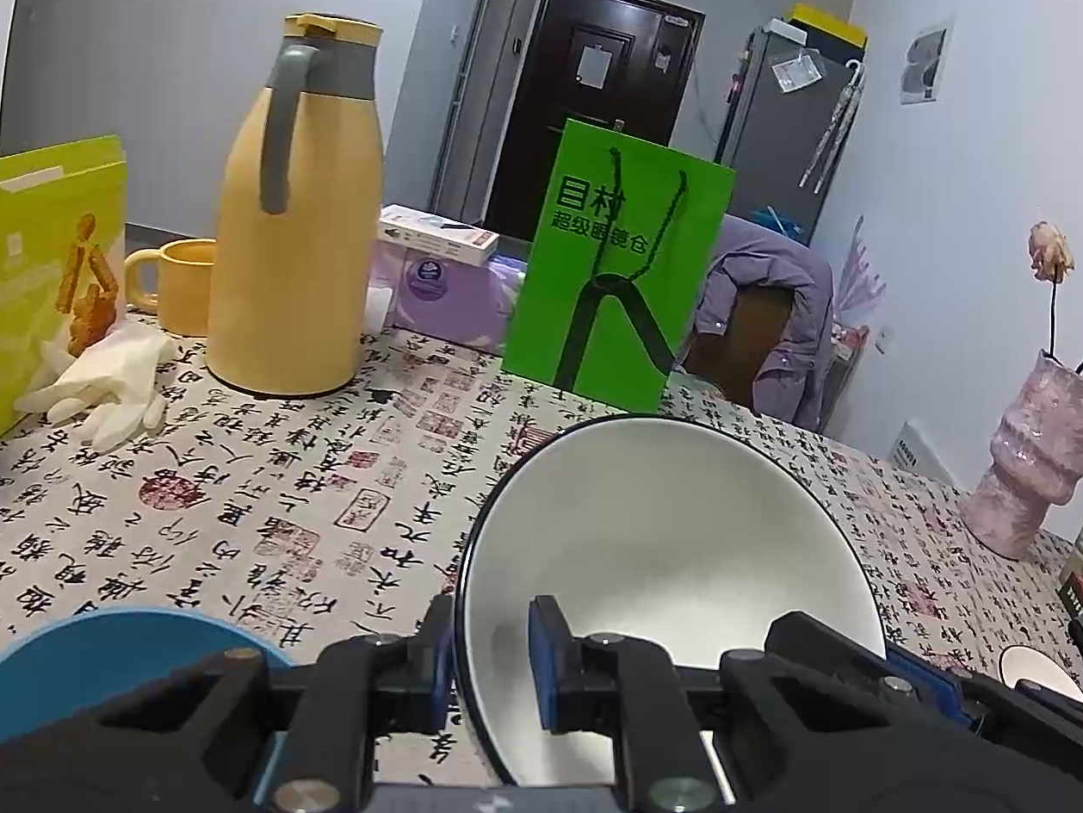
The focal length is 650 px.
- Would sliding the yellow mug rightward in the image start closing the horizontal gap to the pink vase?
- Yes
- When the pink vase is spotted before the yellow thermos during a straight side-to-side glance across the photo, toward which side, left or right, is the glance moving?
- Left
